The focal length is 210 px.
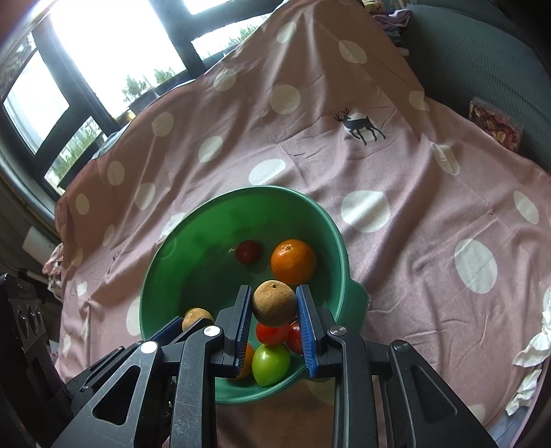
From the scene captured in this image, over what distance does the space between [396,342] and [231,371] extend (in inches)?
2.53

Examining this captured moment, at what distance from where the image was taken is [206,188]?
38.9 cm

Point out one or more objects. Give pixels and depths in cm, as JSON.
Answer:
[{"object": "green fruit", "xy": [270, 364], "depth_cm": 15.2}, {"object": "orange", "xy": [293, 260], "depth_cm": 19.6}]

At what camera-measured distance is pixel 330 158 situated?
1.066 feet

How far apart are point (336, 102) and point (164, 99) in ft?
1.455

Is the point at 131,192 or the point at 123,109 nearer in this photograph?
the point at 131,192

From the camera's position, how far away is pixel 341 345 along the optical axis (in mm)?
70

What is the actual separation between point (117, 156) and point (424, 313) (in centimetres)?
72.0

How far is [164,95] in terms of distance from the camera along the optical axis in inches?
16.91

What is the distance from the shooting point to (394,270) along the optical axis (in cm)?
19.1

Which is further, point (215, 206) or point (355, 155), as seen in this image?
point (355, 155)

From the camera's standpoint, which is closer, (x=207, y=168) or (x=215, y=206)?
(x=215, y=206)

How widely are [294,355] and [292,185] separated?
0.227m

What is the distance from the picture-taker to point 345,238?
0.232 m

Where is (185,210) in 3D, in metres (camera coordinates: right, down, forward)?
(-0.172, -0.051, 0.383)

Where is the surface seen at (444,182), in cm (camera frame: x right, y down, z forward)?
(24.8, -8.0, 23.1)

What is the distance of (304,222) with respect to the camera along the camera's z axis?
0.665 ft

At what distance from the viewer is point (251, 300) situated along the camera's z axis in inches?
4.42
